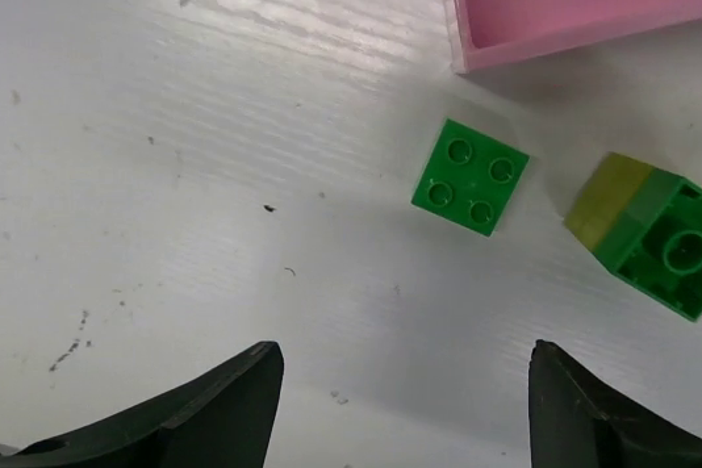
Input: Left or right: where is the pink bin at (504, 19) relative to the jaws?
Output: right
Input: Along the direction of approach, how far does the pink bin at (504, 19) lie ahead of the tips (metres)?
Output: 0.103 metres
